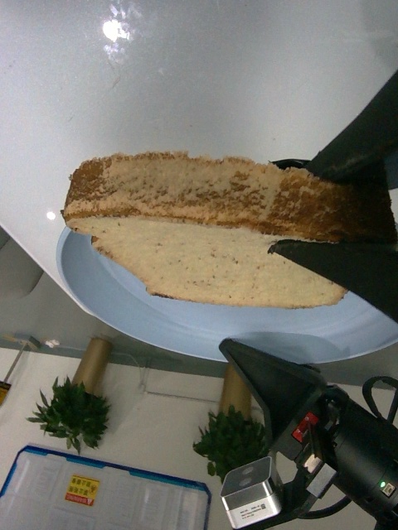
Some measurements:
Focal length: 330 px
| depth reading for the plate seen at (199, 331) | 26.9 cm |
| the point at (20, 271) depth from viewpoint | 88.4 cm |
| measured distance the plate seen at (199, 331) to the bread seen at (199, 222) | 20.3 cm |
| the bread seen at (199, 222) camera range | 7.6 cm |
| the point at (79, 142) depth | 48.9 cm |
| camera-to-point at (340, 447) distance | 22.6 cm |
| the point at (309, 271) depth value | 14.1 cm |
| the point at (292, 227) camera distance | 7.4 cm |
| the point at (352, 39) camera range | 33.0 cm |
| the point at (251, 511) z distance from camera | 23.5 cm |
